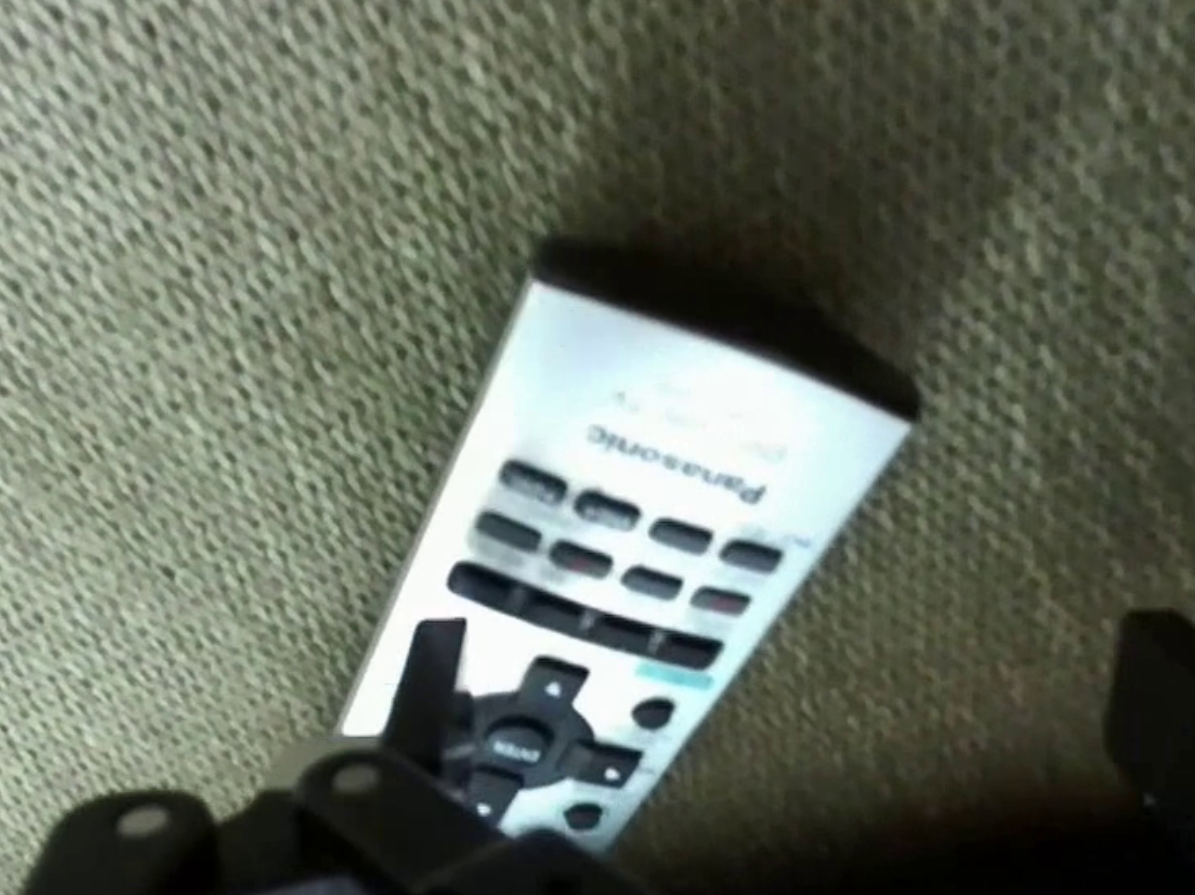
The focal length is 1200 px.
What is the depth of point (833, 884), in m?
0.229
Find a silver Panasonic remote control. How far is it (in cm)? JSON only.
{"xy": [685, 429], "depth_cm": 15.2}
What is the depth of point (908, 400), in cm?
15.4
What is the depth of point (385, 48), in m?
0.144
